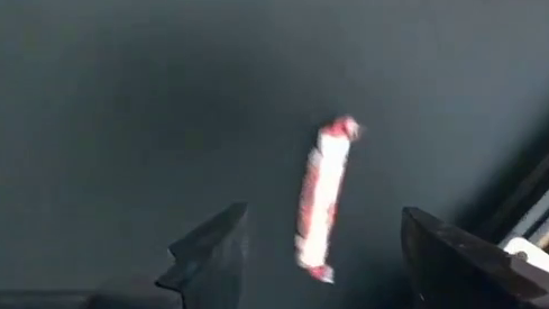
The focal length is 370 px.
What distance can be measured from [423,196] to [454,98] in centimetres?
4.8

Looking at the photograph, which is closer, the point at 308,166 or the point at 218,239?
the point at 218,239

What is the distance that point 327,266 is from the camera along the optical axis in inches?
7.03

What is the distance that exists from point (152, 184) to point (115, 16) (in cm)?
6.5

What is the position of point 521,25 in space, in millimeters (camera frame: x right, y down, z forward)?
(105, -55, 147)

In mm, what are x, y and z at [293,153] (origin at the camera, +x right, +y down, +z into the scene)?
(8, 0, 156)

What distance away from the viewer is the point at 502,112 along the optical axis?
16.1 cm

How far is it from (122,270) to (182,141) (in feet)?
0.221

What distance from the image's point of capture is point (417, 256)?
0.293 feet

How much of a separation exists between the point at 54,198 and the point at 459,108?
175 mm

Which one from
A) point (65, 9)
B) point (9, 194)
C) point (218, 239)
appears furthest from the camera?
point (9, 194)

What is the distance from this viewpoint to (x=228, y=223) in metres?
0.088

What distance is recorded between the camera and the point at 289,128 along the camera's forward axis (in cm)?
15.1

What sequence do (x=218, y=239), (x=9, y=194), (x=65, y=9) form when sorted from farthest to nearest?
(x=9, y=194)
(x=65, y=9)
(x=218, y=239)

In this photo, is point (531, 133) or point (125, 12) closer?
point (125, 12)

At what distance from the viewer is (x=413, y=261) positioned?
91 millimetres

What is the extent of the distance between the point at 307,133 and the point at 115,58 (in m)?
0.078

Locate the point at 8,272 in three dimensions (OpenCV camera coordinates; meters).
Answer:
(-0.113, 0.050, 0.159)

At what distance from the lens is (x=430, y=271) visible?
83 mm

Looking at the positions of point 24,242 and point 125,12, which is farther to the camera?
point 24,242

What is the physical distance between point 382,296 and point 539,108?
121 millimetres

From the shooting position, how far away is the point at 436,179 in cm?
16.9

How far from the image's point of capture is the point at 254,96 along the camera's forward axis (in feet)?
0.476
